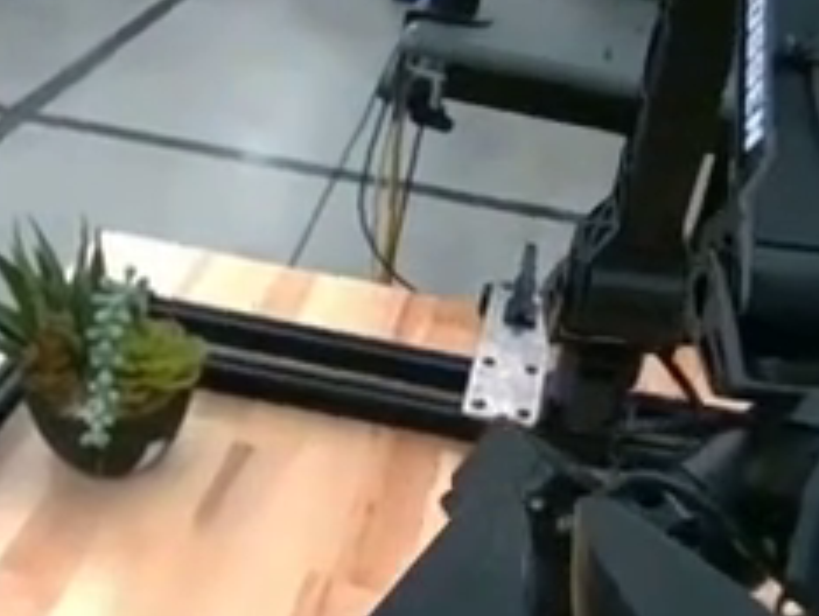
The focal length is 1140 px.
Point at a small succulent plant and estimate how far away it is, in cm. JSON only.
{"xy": [106, 355], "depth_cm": 64.3}
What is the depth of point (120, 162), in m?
2.947
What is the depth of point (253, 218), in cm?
278.2
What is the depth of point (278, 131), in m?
3.227
